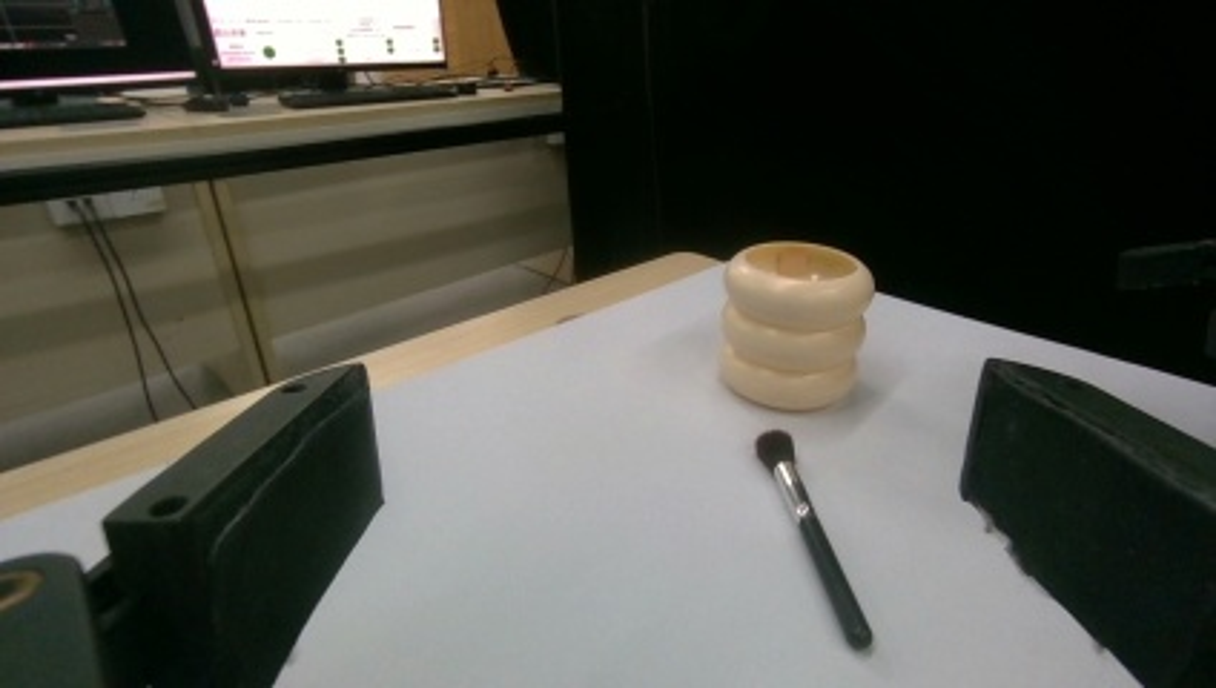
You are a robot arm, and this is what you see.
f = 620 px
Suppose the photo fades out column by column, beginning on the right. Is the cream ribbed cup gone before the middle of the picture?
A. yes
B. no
A. yes
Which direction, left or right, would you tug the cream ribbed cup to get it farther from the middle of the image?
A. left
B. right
B. right
